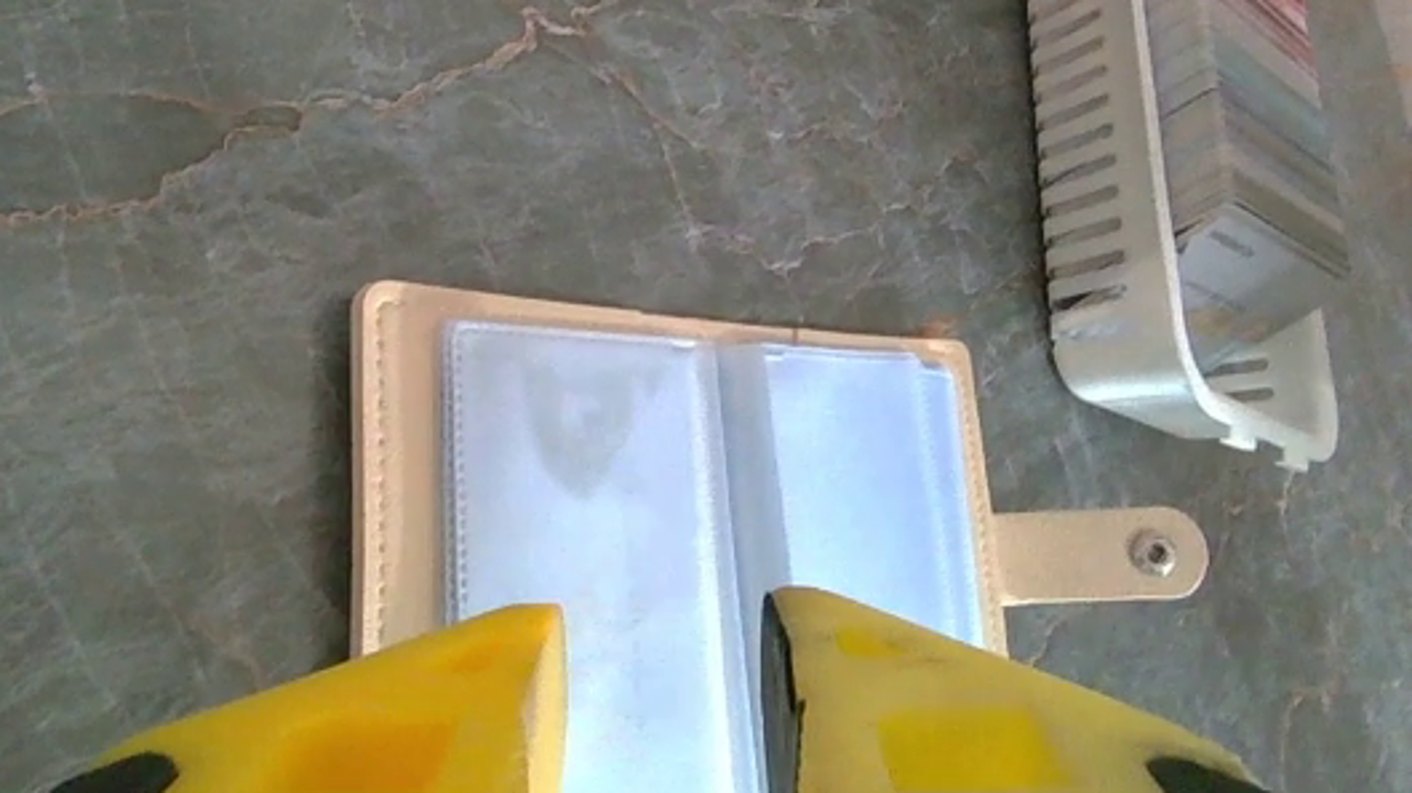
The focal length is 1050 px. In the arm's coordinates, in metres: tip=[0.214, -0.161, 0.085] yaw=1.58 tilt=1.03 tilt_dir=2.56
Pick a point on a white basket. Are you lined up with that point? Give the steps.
White basket: pixel (1119, 329)
Where the gripper would land if lowered vertically: (307, 646)
Error right in the image: about 0.202 m
Error up in the image: about 0.075 m
Image right, in the arm's axes = (cos(yaw), sin(yaw)) = (cos(1.58), sin(1.58)) = (-0.009, 1.000)
Image up, in the arm's axes = (-sin(yaw), cos(yaw)) = (-1.000, -0.009)
Move = error right * image right + error up * image up = 0.202 * (-0.009, 1.000) + 0.075 * (-1.000, -0.009) = (-0.077, 0.201) m
Goal = tip + move = (0.214, -0.161) + (-0.077, 0.201) = (0.137, 0.040) m
Distance to move = sqrt((-0.077)^2 + 0.201^2) = 0.215 m
Lined up (within 0.02 m)? 0.215 >= 0.02, so no
